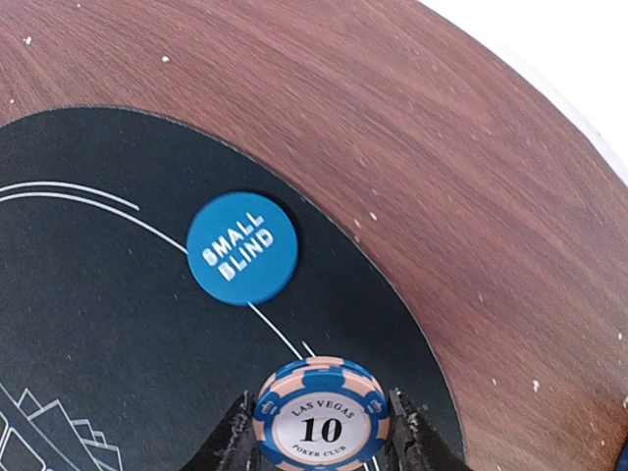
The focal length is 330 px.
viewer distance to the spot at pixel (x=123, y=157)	146 millimetres
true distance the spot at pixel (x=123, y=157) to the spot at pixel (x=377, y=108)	132 millimetres
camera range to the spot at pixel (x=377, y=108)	161 millimetres
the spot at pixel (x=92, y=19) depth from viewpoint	158 millimetres
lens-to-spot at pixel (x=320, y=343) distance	142 millimetres
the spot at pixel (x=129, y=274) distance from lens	139 millimetres
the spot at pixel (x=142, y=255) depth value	141 millimetres
